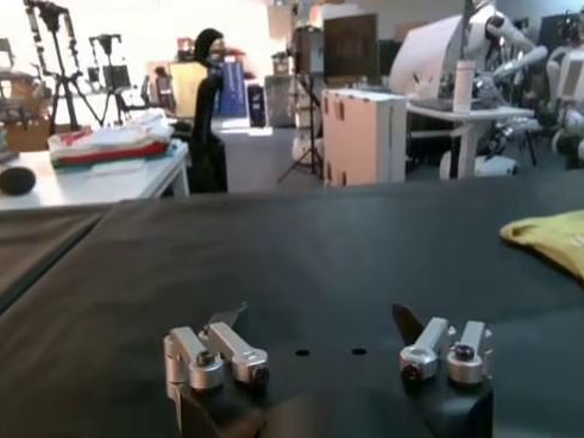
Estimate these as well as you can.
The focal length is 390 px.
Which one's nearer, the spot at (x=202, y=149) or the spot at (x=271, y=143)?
The spot at (x=202, y=149)
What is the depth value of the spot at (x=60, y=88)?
Roughly 7.9 ft
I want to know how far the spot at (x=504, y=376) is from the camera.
Roughly 0.9 ft
